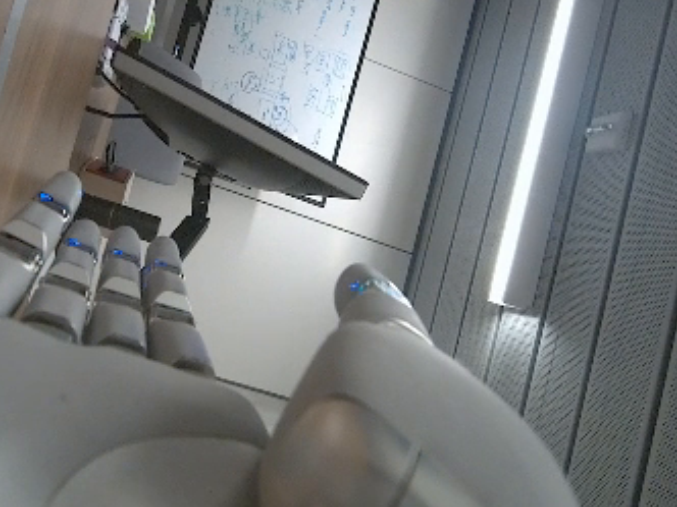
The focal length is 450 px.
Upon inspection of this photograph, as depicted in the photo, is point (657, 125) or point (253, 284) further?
point (253, 284)

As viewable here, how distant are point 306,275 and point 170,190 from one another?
32.02 inches

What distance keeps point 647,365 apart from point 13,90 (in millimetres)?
1701

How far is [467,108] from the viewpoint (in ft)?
8.26

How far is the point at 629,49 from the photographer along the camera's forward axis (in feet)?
6.07

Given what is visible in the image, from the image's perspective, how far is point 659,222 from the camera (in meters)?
1.62

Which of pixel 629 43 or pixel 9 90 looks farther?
pixel 629 43

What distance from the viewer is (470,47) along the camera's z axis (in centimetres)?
264.2

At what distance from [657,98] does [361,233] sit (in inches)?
46.96

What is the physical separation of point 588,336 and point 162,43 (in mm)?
1900

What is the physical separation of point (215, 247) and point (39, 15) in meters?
2.00

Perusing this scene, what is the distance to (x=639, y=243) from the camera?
5.439 feet

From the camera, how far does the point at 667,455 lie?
57.33 inches

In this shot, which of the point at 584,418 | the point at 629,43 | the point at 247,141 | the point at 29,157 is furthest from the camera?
the point at 629,43

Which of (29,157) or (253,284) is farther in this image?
(253,284)

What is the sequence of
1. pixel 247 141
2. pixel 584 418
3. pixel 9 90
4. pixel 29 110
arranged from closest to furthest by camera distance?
1. pixel 9 90
2. pixel 29 110
3. pixel 247 141
4. pixel 584 418

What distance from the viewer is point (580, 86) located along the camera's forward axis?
6.472 feet

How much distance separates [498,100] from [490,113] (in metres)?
0.06

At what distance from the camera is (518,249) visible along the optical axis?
189.5 cm

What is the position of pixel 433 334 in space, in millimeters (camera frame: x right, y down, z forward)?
(396, 343, 2296)

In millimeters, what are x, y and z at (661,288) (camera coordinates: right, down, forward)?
(856, 84, 1572)

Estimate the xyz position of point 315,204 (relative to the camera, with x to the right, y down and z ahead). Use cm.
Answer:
(-13.7, -23.3, 236.6)

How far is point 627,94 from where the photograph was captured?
5.949ft
